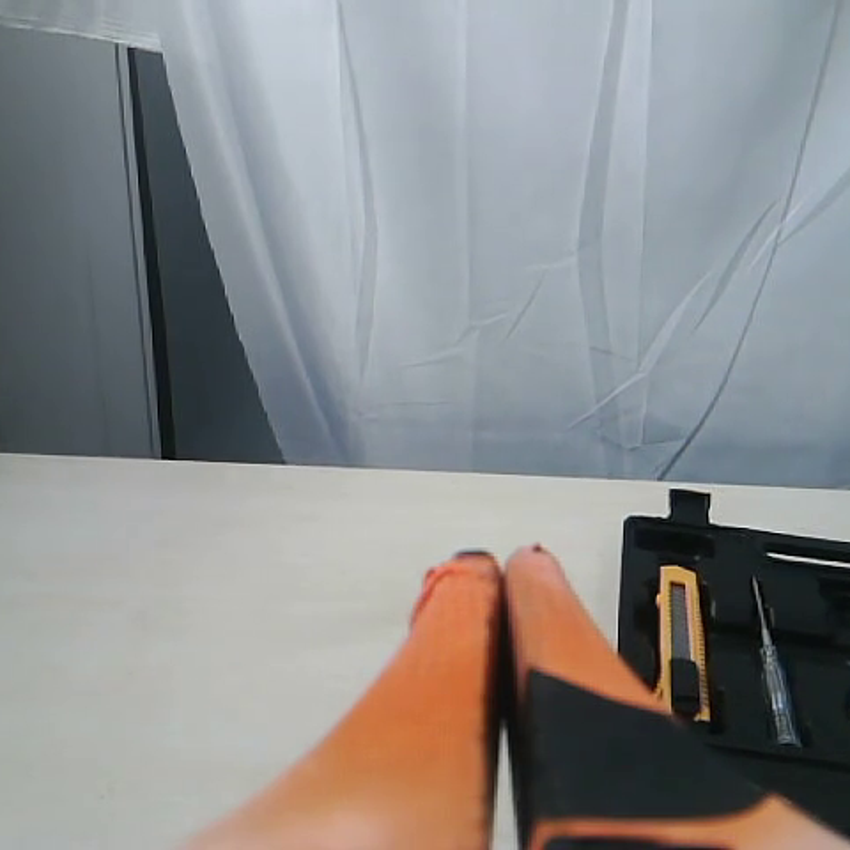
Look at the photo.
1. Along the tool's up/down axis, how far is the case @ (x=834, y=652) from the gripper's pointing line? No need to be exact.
You need 204 millimetres down.
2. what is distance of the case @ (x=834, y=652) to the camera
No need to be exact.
It's about 434 millimetres away.
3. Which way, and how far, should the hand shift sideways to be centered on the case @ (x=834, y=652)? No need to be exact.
My estimate is 168 millimetres to the right.
